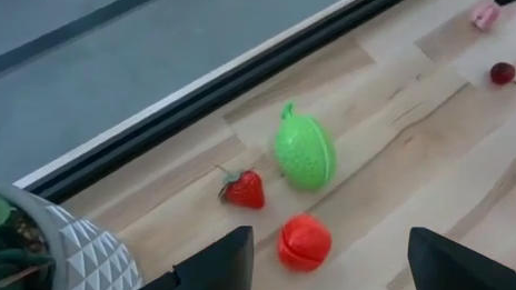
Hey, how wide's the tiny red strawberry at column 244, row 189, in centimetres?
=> 3.4cm
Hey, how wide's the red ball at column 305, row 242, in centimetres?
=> 4.4cm
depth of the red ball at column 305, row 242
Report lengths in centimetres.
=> 27.8cm
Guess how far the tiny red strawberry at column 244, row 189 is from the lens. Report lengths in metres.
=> 0.301m
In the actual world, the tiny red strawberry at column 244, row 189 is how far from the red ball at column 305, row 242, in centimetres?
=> 6.9cm
